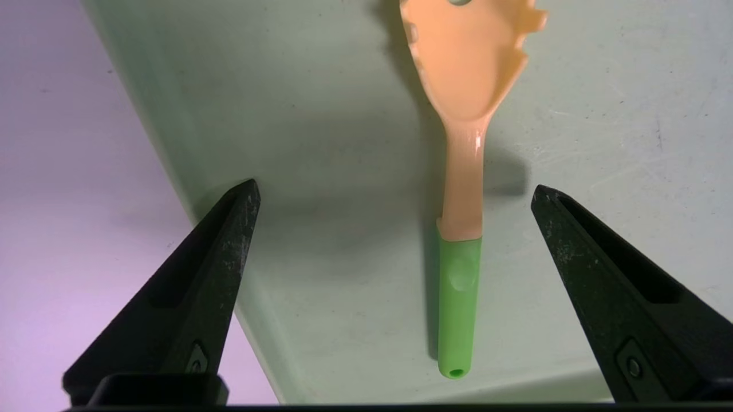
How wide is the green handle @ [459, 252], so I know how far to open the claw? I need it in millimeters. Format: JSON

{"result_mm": 13}

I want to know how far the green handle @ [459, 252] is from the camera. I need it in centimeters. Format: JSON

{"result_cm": 12.4}

